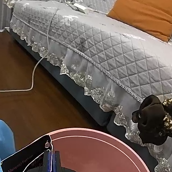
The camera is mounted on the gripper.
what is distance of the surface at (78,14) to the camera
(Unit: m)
0.84 m from the camera.
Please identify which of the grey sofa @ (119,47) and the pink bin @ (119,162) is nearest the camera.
The pink bin is the nearer one.
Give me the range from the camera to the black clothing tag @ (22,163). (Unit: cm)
That's 11 cm.
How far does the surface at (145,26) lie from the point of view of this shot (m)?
Depth: 0.97 m.
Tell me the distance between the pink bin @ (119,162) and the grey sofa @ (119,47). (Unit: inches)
Straight line: 14 in.
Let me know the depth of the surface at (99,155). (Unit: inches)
Maybe 13 in.
